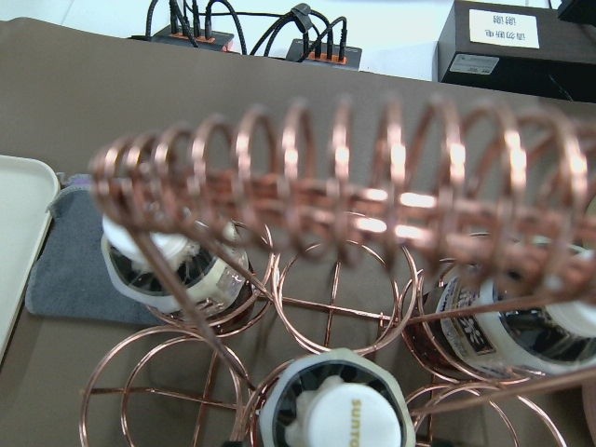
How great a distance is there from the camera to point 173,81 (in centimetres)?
44.0

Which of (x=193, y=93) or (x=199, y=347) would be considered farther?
(x=193, y=93)

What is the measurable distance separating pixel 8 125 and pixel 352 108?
339 millimetres

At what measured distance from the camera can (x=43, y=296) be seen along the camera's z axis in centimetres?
34.9

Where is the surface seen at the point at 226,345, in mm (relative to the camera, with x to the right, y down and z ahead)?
(-59, 101, 352)

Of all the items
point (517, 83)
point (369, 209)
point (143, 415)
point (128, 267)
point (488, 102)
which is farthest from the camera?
point (517, 83)

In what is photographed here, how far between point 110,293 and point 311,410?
0.879ft

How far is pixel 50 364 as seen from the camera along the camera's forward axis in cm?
34.7

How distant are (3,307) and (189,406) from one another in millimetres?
179

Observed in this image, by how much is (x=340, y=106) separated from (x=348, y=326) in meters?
0.215

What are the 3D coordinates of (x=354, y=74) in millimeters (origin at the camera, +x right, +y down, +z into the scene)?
(57, -153, 443)

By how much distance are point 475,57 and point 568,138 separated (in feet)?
1.630

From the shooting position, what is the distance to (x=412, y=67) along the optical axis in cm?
57.3

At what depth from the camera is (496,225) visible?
67 millimetres

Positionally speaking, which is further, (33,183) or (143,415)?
(33,183)

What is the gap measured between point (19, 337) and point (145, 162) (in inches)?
14.55

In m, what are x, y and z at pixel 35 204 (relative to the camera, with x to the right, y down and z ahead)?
(-0.239, -0.016, 0.390)

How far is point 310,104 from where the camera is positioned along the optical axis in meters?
0.430

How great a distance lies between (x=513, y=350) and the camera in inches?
7.20

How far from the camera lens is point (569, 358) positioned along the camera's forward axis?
0.578ft

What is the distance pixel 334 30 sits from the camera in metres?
0.564

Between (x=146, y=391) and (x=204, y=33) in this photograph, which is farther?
(x=204, y=33)

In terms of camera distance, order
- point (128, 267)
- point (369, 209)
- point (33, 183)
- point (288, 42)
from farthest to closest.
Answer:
point (288, 42) → point (33, 183) → point (128, 267) → point (369, 209)
